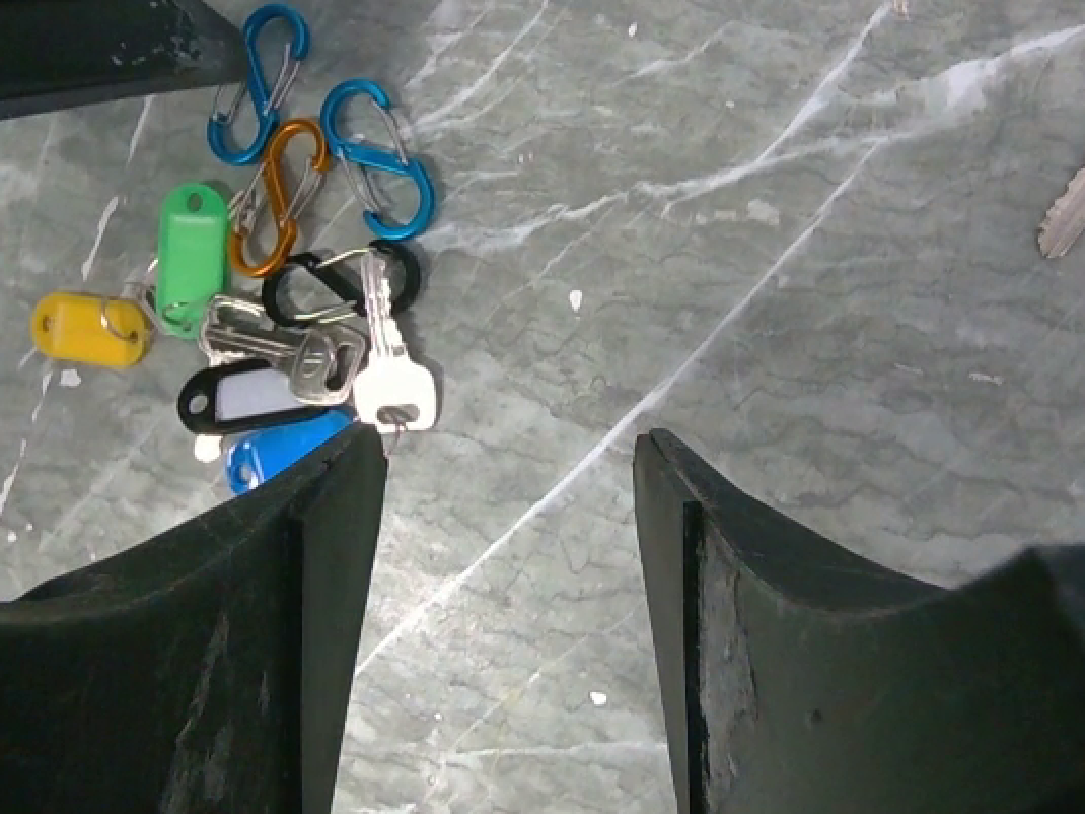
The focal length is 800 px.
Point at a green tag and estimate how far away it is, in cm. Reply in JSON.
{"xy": [195, 218], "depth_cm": 25.0}
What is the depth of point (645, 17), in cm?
21.8
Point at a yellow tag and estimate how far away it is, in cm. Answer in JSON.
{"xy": [92, 329], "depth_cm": 26.3}
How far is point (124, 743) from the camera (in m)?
0.057
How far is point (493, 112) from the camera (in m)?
0.229
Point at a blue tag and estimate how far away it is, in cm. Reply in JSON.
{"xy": [260, 455], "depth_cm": 24.0}
